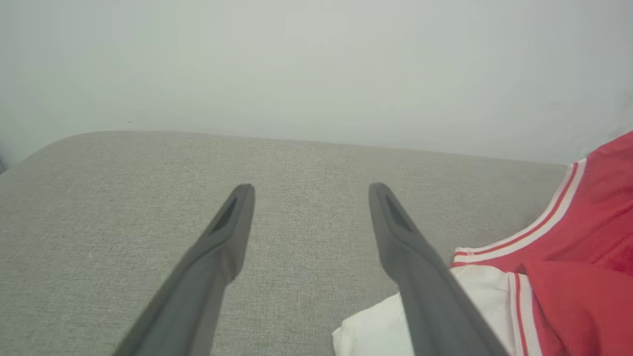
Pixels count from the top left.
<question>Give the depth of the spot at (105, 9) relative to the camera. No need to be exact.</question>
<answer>Its depth is about 19in.</answer>
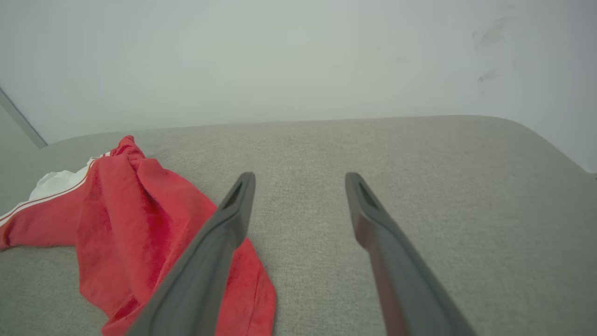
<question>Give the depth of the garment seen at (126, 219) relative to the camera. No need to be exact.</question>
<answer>Its depth is about 8in.</answer>
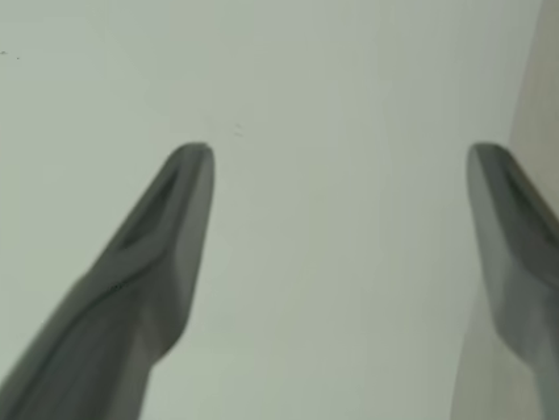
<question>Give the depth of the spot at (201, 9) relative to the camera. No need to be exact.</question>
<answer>Its depth is about 24in.</answer>
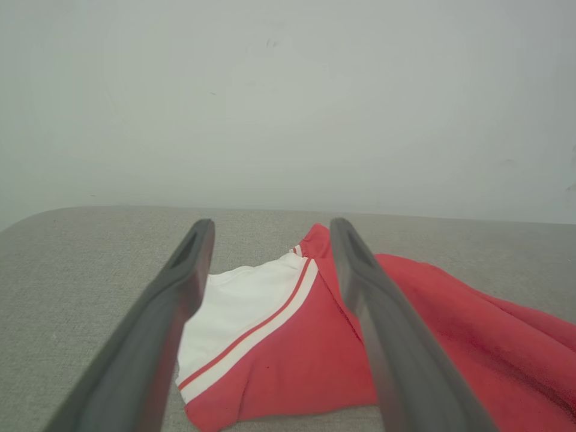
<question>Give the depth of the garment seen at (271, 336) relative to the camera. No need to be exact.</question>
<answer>Its depth is about 9in.</answer>
